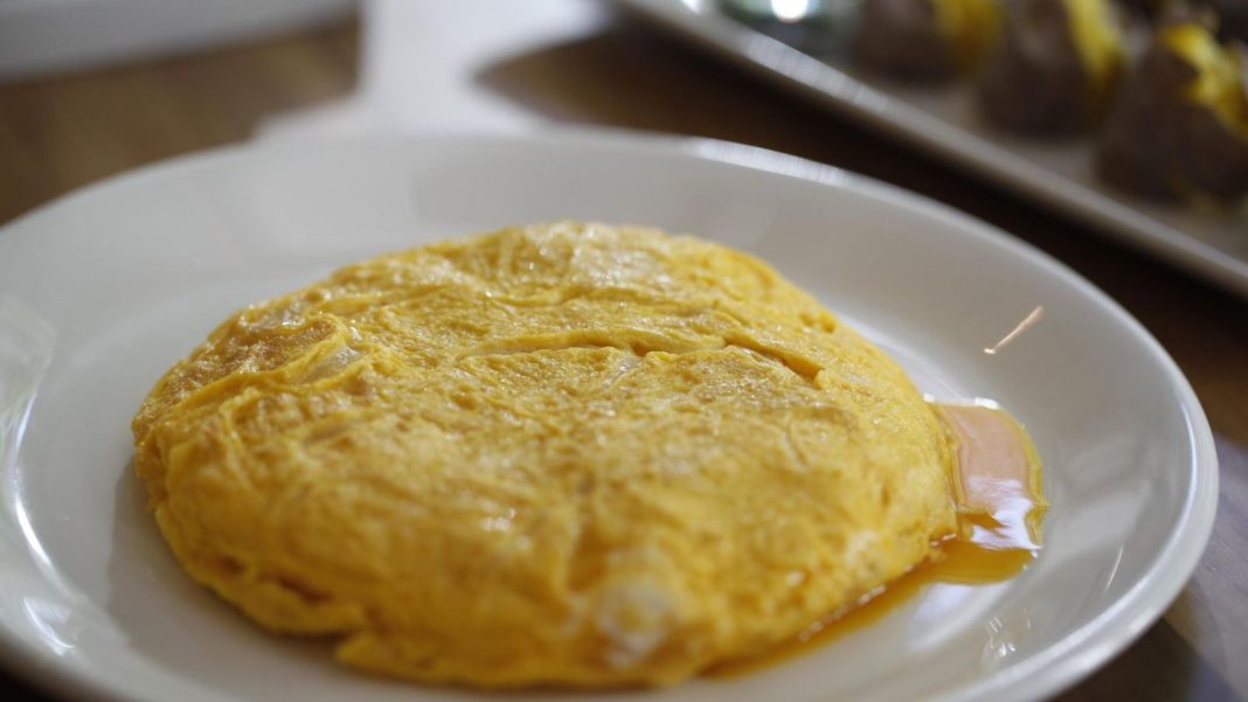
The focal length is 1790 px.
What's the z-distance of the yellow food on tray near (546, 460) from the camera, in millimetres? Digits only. 339
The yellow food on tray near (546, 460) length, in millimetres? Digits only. 155
